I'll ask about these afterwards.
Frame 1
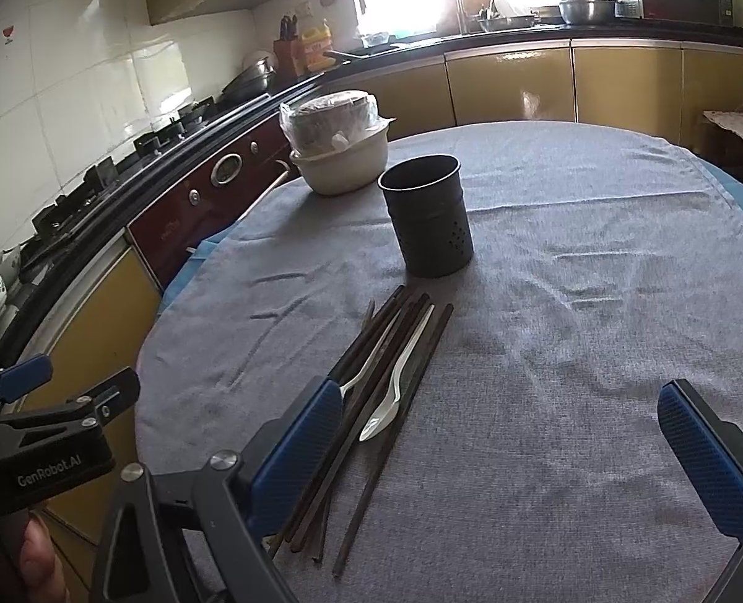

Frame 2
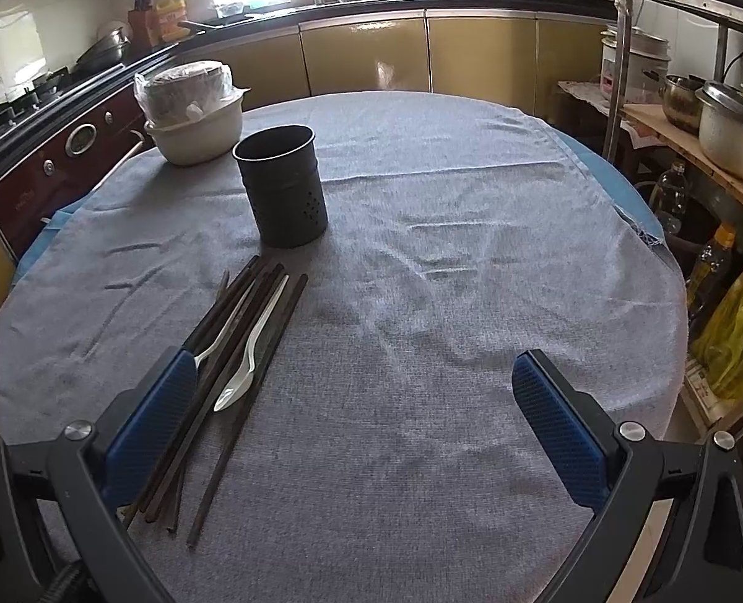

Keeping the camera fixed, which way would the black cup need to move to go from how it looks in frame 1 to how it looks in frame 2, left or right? left
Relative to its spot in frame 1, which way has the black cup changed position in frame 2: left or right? left
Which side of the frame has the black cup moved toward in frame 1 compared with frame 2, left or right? right
